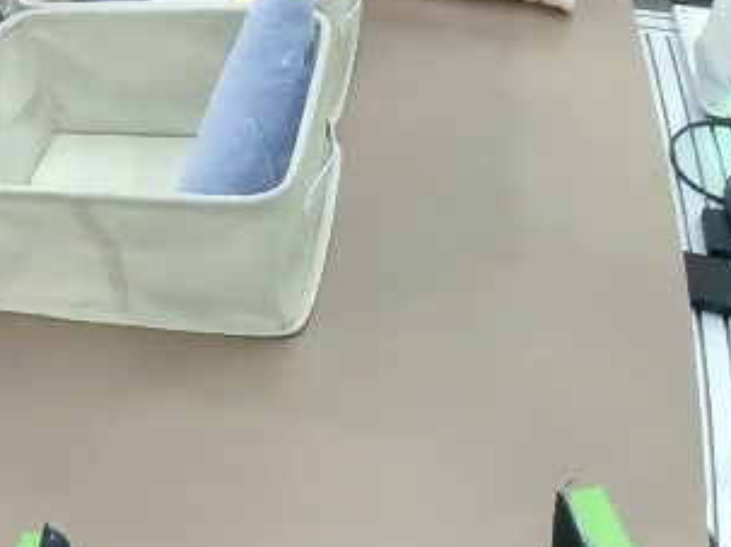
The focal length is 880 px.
Is the separation between the surface at 396,246 and the camera under 30 cm? True or false?
False.
Could you work out the distance between the surface at 396,246 and the surface at 471,490? Measure in centimetres.
21.4
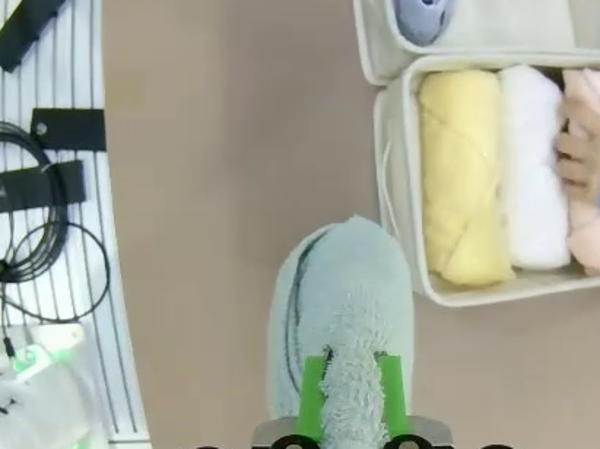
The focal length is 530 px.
Is the separation between the surface at 175,362 and the camera under 100 cm? True or false?
True.
Could you work out the distance between the surface at 21,110 and the surface at 210,238? Measure in centimetres.
38.6
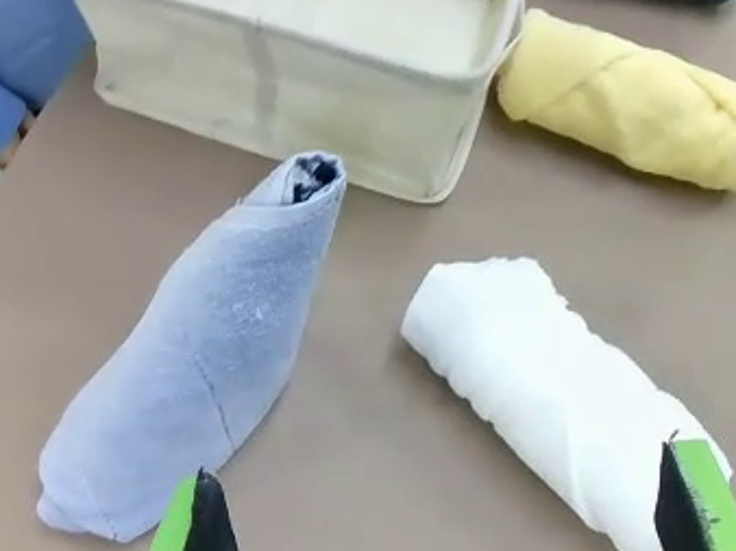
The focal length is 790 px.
Is the separation between the surface at 406,203 and the camera under 120 cm? True or false?
True.
Could you work out the distance between the surface at 427,138 and the surface at 393,451? Measure in centimetres.
19.6
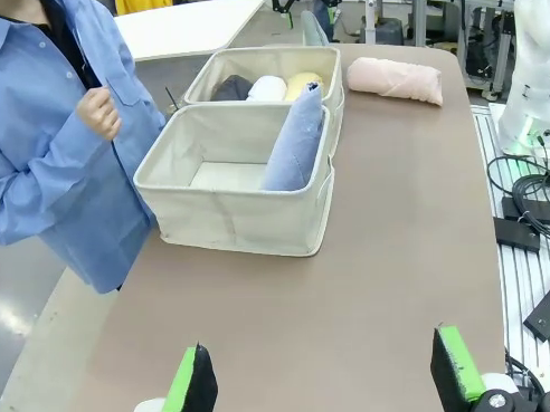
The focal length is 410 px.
Is the separation between the surface at 373,187 and the camera under 50 cm? True or false?
False.
Could you work out the distance between the surface at 372,154 and the surface at 373,187? Measure in centimetres.
9.2
